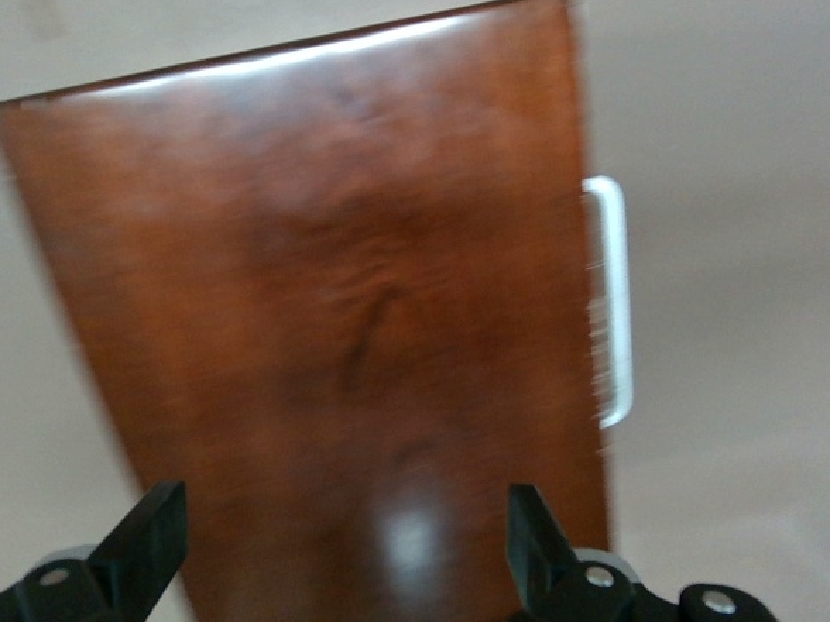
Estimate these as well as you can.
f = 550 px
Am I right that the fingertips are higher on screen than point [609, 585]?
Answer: yes
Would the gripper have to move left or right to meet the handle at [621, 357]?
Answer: right
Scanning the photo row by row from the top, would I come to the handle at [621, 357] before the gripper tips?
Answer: yes
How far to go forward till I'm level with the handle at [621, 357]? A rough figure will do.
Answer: 14 in
